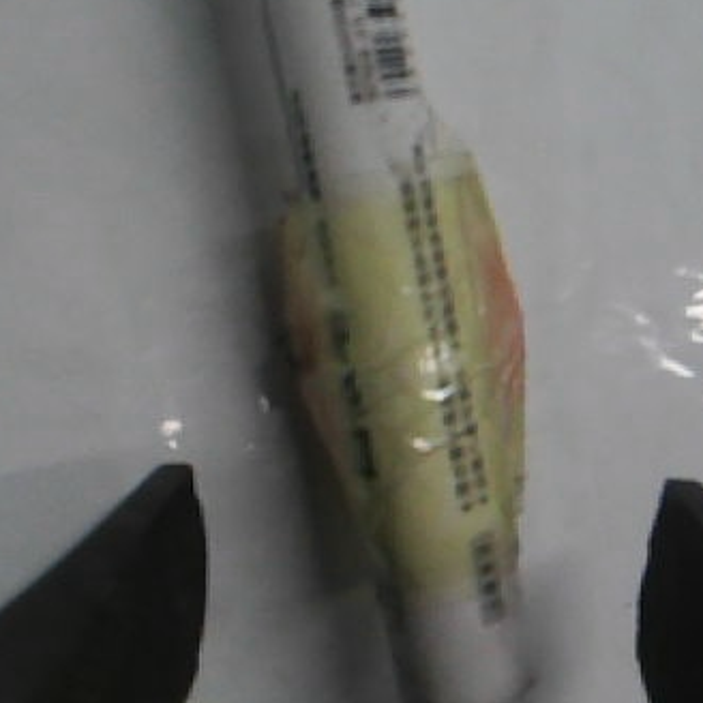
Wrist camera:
- wrist cam up-down from the gripper axis to the marker: 2.8 centimetres up
- sensor-to-marker distance: 11.0 centimetres
